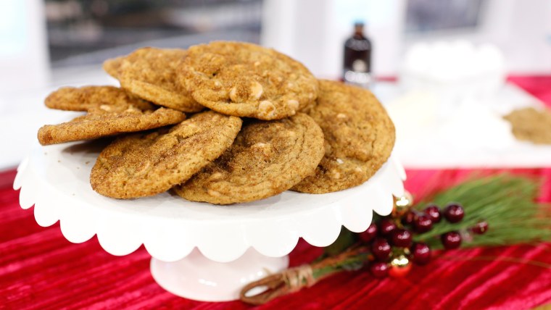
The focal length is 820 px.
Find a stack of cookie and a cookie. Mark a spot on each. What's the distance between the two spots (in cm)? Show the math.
Stack of cookie: pixel (224, 125), depth ~ 54.5 cm
Cookie: pixel (162, 156), depth ~ 54.3 cm
Offset across the image ~ 4.5 cm
Depth offset = 54.5 - 54.3 = 0.2 cm
Total distance = sqrt(offset across the image**2 + depth offset**2) = sqrt(4.5**2 + 0.2**2) = 4.5 cm
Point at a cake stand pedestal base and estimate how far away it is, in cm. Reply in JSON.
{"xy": [213, 275], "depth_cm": 62.3}
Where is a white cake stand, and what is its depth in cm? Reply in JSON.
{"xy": [193, 226], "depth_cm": 51.7}
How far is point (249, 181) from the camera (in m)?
0.533
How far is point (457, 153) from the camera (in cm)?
86.8
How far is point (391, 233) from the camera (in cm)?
65.2
